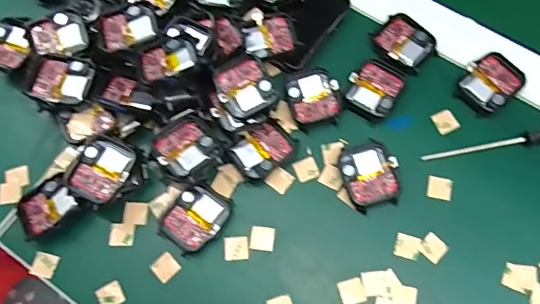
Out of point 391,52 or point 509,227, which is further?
point 391,52

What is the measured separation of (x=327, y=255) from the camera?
308 millimetres

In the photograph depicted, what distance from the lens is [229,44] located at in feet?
1.14

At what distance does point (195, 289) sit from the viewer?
1.009 feet

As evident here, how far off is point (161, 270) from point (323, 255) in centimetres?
10.9

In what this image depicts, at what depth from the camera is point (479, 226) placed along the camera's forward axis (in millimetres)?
309

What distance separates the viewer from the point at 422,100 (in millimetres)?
341

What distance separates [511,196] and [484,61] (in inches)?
4.00

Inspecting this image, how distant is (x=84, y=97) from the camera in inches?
12.96

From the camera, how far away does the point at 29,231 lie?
1.033 ft

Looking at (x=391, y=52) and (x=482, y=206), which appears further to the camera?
(x=391, y=52)

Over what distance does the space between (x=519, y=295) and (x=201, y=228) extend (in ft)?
0.70

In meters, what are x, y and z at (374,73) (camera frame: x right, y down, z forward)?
(0.078, -0.059, 0.346)

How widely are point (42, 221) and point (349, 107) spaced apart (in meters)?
0.23

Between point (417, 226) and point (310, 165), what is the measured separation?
85mm

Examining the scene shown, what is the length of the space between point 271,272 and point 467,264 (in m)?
0.13

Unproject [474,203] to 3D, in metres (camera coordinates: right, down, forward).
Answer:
(0.142, 0.036, 0.315)

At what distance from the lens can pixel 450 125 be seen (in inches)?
13.19

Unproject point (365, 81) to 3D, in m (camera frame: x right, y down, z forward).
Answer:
(0.072, -0.052, 0.344)

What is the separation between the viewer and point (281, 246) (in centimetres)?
31.3
